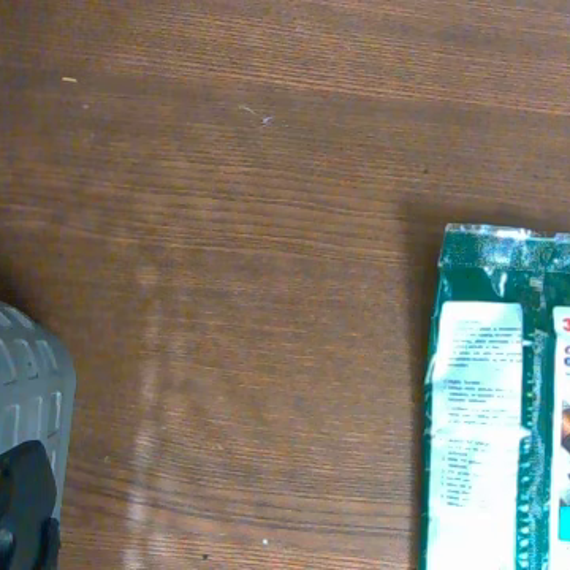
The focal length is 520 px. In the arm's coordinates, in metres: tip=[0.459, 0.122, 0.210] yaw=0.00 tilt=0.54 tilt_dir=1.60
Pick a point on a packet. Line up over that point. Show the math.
Packet: at (540, 366)
Spot straight below the gripper: (319, 373)
Error right in the picture ≈ 0.127 m
Error up in the picture ≈ 0.005 m
Picture right, in the arm's axes = (cos(yaw), sin(yaw)) = (cos(0.00), sin(0.00)) = (1.000, 0.000)
Picture up, in the arm's axes = (-sin(yaw), cos(yaw)) = (0.000, 1.000)
Move = error right · picture right + error up · picture up = 0.127 · (1.000, 0.000) + 0.005 · (0.000, 1.000) = (0.127, 0.005) m
New position = tip + move = (0.459, 0.122) + (0.127, 0.005) = (0.586, 0.127) m
Distance to move = √(0.127² + 0.005²) = 0.127 m
Lined up to begin with (within 0.02 m)? 0.127 ≥ 0.02, so no
